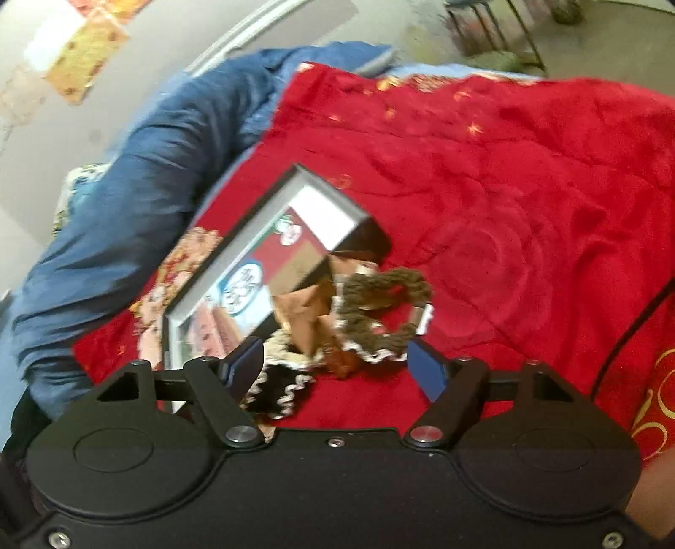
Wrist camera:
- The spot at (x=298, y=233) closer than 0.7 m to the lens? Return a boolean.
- true
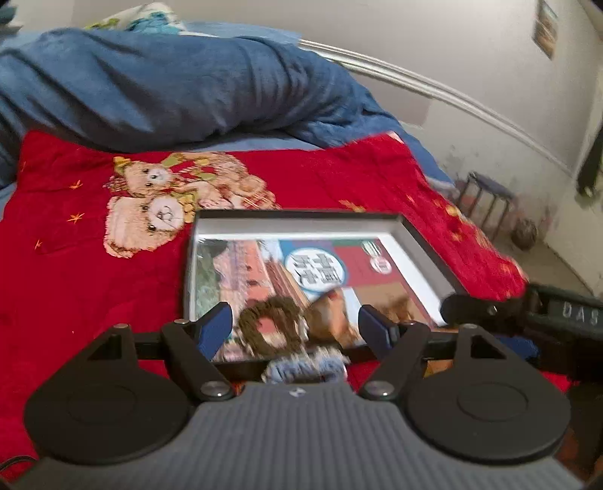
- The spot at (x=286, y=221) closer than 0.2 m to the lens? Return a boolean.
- false
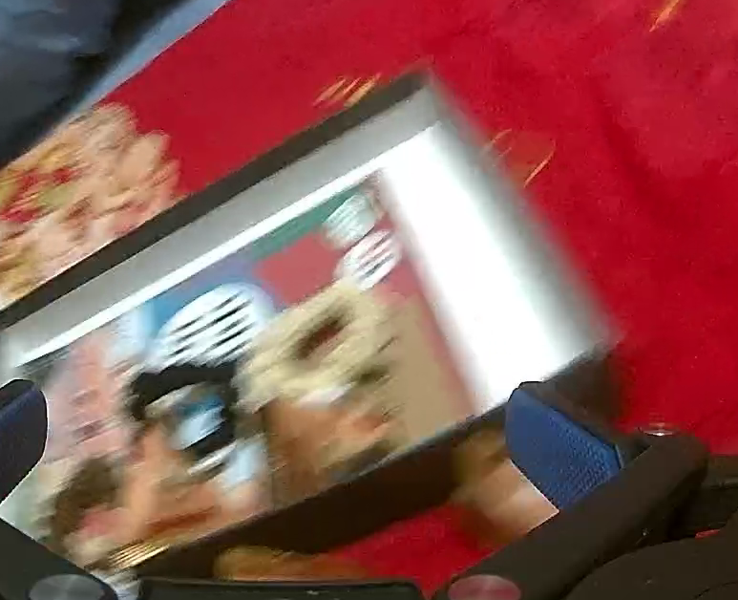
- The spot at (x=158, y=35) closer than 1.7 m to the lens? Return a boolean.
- true
